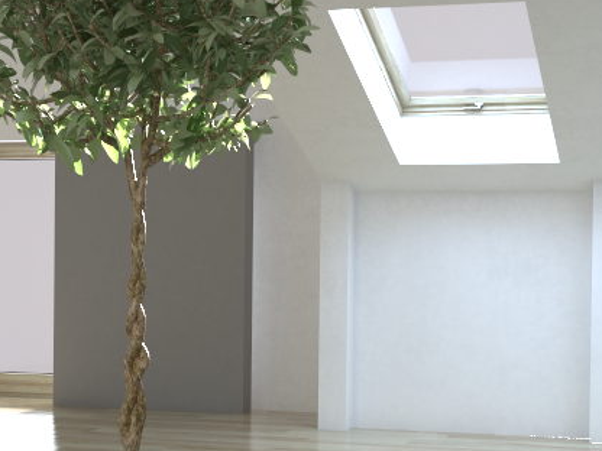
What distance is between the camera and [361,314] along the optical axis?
29.4ft

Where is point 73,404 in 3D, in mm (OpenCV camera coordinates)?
(-1805, 1420, 10182)

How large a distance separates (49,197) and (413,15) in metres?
4.46

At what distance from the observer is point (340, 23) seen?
23.4 ft

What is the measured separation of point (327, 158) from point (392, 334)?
133cm

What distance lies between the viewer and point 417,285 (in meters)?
8.84

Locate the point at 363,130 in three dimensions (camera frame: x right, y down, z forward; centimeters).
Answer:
(40, -59, 812)

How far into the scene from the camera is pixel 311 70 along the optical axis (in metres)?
7.50

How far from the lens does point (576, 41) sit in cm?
685

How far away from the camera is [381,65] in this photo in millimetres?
7963

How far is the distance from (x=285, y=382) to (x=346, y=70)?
3330 mm

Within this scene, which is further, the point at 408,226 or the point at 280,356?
the point at 280,356

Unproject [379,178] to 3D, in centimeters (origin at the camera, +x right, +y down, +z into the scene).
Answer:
(54, -32, 874)

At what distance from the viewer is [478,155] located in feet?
27.4

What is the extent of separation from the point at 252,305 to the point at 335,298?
1.40 m

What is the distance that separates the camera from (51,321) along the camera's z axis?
10.9 m

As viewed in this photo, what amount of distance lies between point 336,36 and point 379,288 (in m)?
2.35

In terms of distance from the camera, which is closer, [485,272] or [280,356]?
[485,272]

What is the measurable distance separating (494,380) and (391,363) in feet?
2.38

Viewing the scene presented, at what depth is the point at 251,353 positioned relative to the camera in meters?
9.93
